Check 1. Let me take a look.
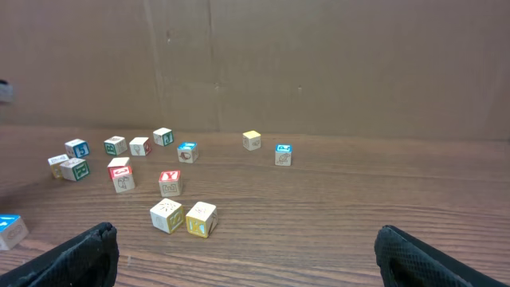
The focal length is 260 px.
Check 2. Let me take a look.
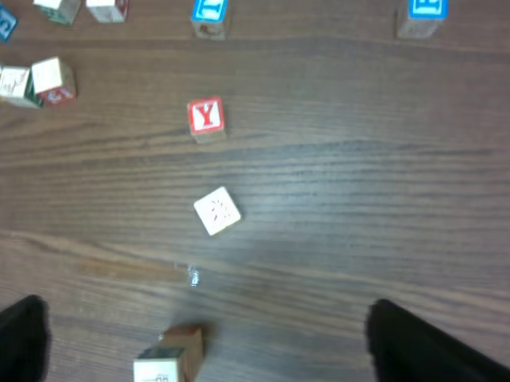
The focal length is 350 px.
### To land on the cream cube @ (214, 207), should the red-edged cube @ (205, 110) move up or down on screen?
down

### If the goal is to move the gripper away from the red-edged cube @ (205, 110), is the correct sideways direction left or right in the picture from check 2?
right

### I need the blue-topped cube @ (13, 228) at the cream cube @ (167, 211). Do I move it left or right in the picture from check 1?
right

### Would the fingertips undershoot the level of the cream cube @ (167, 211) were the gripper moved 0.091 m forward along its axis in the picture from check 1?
yes

